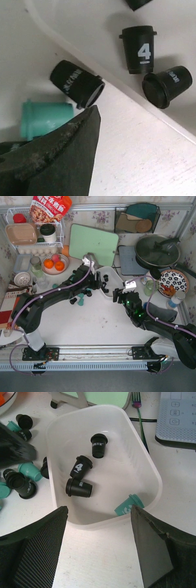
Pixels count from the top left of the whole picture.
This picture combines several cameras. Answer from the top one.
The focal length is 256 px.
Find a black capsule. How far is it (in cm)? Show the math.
Pixel: (77, 83)
Edges: (65, 94), (87, 72)
Span in the image = √((87 − 65)² + (94 − 72)²) = 31 px
Physical span ≈ 2.7 cm
Distance from the camera = focal length × physical span / span in the image = 256 × 2.7 / 31 = 22.3 cm
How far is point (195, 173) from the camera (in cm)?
26.5
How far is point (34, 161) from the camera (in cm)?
7.9
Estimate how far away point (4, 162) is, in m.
0.077
